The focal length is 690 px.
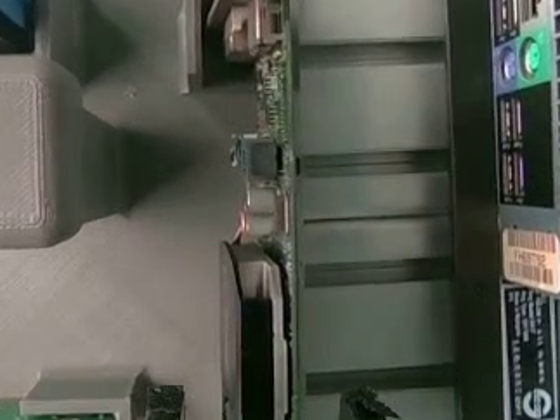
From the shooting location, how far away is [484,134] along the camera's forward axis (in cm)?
23.5

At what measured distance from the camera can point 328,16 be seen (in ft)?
0.81

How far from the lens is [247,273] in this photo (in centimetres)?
17.2

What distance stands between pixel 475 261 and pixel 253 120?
0.298 ft

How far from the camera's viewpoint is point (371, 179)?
9.86 inches

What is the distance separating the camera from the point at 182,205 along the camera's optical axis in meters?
0.24

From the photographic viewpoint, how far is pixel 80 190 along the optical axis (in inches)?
4.26

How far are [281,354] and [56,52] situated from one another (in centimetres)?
11.2

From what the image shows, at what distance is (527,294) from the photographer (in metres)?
0.24

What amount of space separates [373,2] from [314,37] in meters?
0.03

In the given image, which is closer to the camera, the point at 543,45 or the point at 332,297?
the point at 543,45

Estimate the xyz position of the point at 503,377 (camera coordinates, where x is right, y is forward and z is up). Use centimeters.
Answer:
(7.7, 24.1, -5.8)

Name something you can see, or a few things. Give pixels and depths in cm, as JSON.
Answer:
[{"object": "gpu", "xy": [274, 210], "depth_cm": 17.0}]

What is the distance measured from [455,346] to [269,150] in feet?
0.39

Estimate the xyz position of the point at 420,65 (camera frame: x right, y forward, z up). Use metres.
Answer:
(0.050, 0.250, 0.052)

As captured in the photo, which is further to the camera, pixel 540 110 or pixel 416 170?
pixel 416 170

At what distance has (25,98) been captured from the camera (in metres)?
0.10
